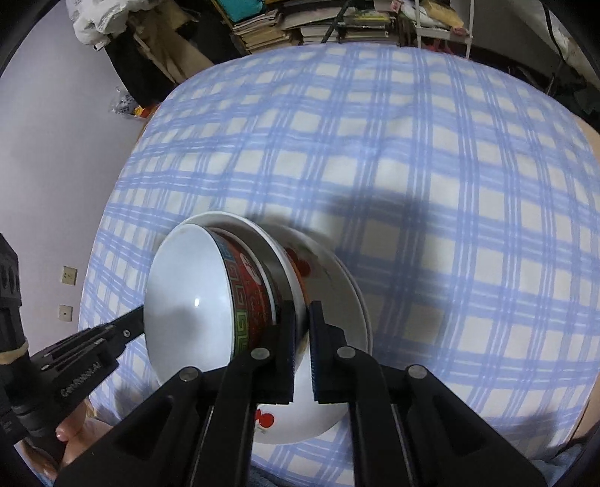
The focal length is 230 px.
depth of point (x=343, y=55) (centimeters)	24.4
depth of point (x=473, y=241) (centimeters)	15.2
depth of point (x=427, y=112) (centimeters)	18.3
